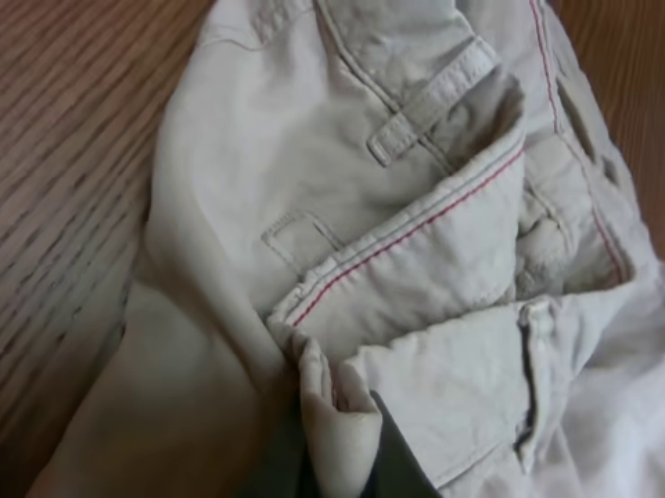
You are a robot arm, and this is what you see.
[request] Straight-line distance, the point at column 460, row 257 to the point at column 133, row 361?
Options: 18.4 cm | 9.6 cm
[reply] 9.6 cm
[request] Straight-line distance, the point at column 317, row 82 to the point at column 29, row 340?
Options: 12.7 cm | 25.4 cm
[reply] 12.7 cm
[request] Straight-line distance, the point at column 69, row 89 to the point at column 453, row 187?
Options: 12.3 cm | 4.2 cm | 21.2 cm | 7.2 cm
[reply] 12.3 cm
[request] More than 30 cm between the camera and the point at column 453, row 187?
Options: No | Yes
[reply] No
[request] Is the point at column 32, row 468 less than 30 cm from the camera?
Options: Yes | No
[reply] Yes
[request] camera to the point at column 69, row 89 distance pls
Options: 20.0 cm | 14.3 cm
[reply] 14.3 cm
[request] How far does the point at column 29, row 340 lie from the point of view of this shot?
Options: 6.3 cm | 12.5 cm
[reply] 12.5 cm
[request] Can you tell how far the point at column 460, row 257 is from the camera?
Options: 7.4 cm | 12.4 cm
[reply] 12.4 cm
